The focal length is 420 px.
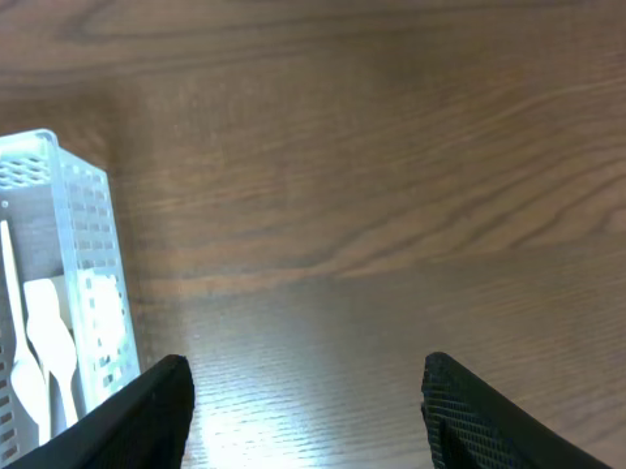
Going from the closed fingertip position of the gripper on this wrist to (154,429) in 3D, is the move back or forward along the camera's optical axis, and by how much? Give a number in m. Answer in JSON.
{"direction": "back", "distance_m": 0.020}

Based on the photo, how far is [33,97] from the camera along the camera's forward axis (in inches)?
13.86

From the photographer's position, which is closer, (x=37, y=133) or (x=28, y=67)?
(x=37, y=133)

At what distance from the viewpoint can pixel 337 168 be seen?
0.353 m

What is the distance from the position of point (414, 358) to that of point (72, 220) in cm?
27.5

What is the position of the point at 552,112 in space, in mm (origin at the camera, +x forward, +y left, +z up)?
(355, -198, 101)

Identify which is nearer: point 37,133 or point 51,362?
point 37,133

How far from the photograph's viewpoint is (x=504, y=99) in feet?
1.164

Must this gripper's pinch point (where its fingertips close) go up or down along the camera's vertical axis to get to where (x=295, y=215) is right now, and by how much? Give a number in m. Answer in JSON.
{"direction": "up", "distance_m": 0.050}

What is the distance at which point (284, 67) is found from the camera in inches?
13.95

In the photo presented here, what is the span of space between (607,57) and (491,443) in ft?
1.327

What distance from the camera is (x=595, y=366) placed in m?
0.350

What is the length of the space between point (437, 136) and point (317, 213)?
0.118 m

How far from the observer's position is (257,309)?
1.146 ft

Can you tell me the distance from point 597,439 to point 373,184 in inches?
10.87

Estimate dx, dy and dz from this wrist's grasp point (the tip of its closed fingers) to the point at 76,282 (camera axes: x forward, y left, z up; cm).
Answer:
(16.3, 14.5, 0.5)

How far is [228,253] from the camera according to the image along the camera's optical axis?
350 millimetres

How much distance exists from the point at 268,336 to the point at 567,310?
0.247 m

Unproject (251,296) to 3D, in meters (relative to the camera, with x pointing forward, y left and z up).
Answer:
(0.350, 0.052, -0.051)

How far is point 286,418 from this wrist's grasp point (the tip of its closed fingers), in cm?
27.9

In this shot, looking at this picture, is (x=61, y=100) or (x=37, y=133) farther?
(x=61, y=100)

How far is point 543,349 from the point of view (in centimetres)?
35.0

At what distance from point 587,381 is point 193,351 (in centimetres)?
32.3

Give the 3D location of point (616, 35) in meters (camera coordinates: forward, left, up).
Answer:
(0.356, -0.252, 0.166)

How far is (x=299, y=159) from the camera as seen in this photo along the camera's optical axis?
353mm
